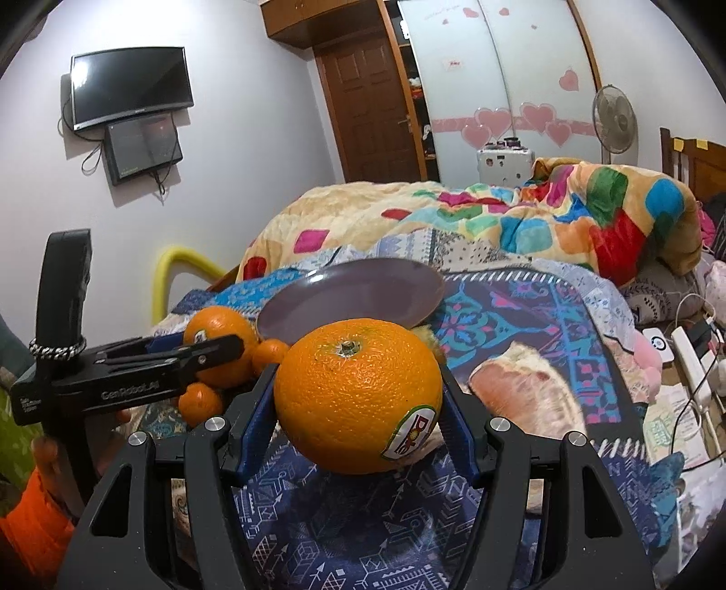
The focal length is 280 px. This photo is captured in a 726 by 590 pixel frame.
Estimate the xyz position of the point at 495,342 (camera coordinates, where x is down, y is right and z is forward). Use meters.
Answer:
(0.033, 0.111, 0.201)

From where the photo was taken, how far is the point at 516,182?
4.446 feet

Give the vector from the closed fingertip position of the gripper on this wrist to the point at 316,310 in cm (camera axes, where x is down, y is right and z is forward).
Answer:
(-2.7, -4.3, 17.5)

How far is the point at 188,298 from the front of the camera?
26.29 inches

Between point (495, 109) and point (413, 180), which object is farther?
point (413, 180)

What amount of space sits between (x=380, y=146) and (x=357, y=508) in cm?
281.6

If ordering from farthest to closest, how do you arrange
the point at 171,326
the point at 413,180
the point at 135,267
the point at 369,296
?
1. the point at 413,180
2. the point at 135,267
3. the point at 171,326
4. the point at 369,296

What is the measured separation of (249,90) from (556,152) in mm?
2242

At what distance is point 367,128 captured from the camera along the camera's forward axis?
235.7 centimetres

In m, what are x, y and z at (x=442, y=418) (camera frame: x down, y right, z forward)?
(0.043, 0.032, 0.093)

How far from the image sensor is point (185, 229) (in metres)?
1.229

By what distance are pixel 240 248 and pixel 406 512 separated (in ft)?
5.681

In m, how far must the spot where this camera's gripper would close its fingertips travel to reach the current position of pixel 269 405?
0.049

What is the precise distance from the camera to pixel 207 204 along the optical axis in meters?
1.349

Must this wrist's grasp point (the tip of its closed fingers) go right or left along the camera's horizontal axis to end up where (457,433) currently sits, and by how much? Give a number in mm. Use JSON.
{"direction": "right", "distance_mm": 30}

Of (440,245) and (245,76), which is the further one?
(245,76)

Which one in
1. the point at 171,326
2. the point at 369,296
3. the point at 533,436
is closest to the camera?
the point at 533,436

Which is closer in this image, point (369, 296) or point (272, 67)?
point (369, 296)

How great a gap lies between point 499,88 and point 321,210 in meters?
1.728

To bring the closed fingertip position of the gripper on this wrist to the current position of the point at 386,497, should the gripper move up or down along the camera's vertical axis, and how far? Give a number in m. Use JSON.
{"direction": "down", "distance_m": 0.062}

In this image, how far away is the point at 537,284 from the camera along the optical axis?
0.821ft

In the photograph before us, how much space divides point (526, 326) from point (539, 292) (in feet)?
0.205

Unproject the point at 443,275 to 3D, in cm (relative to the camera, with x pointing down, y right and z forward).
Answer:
(-3.0, 10.5, 31.7)

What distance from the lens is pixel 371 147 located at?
245.7cm

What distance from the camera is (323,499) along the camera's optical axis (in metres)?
0.119

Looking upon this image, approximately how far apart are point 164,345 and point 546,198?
1.036 m

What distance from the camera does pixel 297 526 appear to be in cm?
10.4
